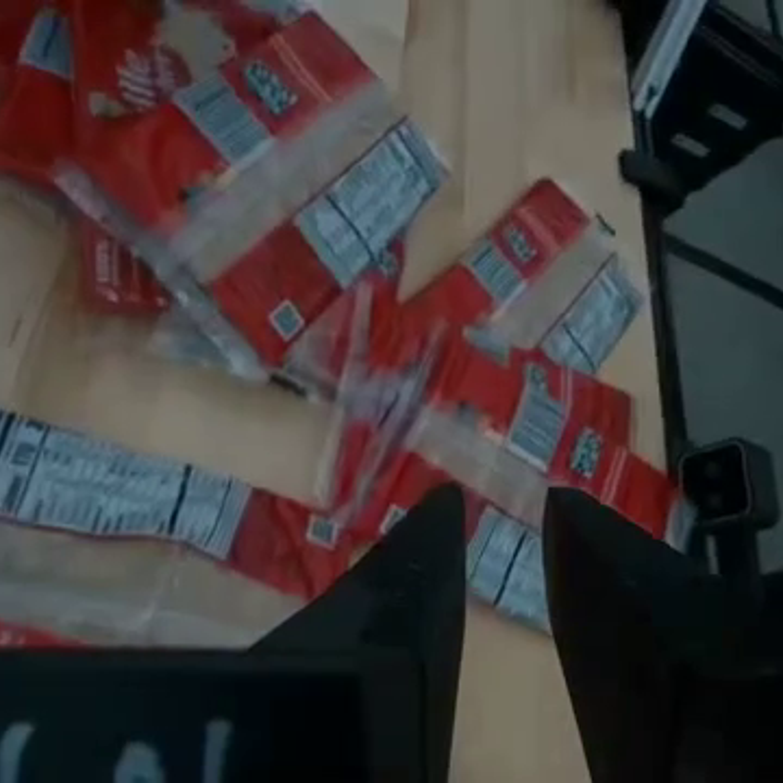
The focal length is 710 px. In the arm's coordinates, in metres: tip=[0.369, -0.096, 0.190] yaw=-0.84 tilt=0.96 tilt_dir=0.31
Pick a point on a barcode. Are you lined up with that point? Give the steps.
Barcode: pixel (218, 112)
Where the gripper would land if lowered vertically: (208, 669)
Error right in the image ≈ -0.045 m
Error up in the image ≈ 0.197 m
Image right, in the arm's axes = (cos(yaw), sin(yaw)) = (cos(-0.84), sin(-0.84)) = (0.667, -0.745)
Image up, in the arm's axes = (-sin(yaw), cos(yaw)) = (0.745, 0.667)
Move = error right * image right + error up * image up = -0.045 * (0.667, -0.745) + 0.197 * (0.745, 0.667) = (0.117, 0.165) m
Target = tip + move = (0.369, -0.096) + (0.117, 0.165) = (0.486, 0.069) m
Distance to move = sqrt(0.117^2 + 0.165^2) = 0.202 m
Lined up (within 0.02 m)? 0.202 >= 0.02, so no
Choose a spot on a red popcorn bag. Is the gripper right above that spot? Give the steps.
Red popcorn bag: pixel (25, 138)
Where the gripper would land if lowered vertically: (208, 669)
Error right in the image ≈ -0.108 m
Error up in the image ≈ 0.180 m
Image right, in the arm's axes = (cos(yaw), sin(yaw)) = (cos(-0.84), sin(-0.84)) = (0.667, -0.745)
Image up, in the arm's axes = (-sin(yaw), cos(yaw)) = (0.745, 0.667)
Move = error right * image right + error up * image up = -0.108 * (0.667, -0.745) + 0.180 * (0.745, 0.667) = (0.062, 0.201) m
Target = tip + move = (0.369, -0.096) + (0.062, 0.201) = (0.431, 0.105) m
Distance to move = sqrt(0.062^2 + 0.201^2) = 0.210 m
Lined up (within 0.02 m)? 0.210 >= 0.02, so no
